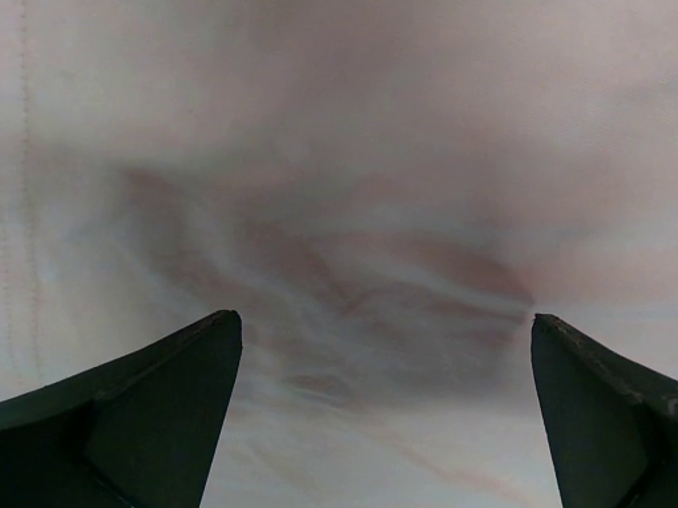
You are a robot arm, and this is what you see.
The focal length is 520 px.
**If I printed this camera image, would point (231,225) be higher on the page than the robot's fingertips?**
yes

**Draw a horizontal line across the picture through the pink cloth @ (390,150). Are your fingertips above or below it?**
below

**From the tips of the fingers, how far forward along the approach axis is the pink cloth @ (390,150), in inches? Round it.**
1 in

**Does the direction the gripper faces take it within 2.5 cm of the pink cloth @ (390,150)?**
no

